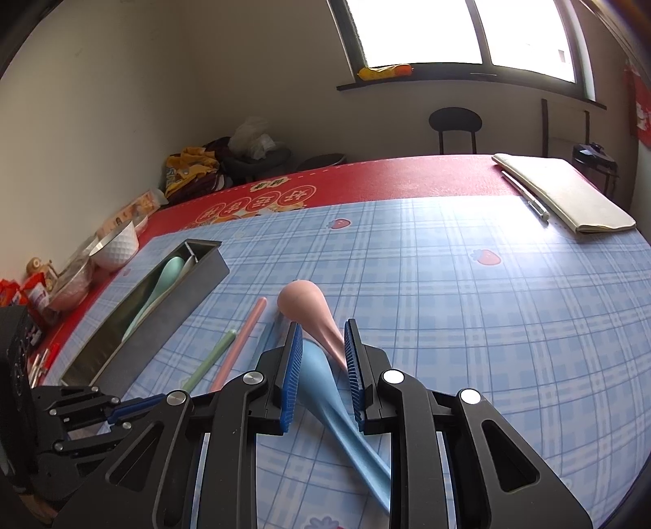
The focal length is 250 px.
For this image, determine the depth of the surface at column 455, row 293. Report lengths in m. about 0.183 m
The surface at column 444, row 311 — depth in m? about 0.173 m
Depth of the surface at column 439, row 217 from the viewer in m? about 0.269 m
Depth reading at the surface at column 347, row 126 in m? about 1.057 m
How far into the scene is the surface at column 336, row 307, counting from the camera in m? about 0.208 m
The surface at column 231, row 392 and the surface at column 147, row 244: which of them is farther from the lens? the surface at column 147, row 244
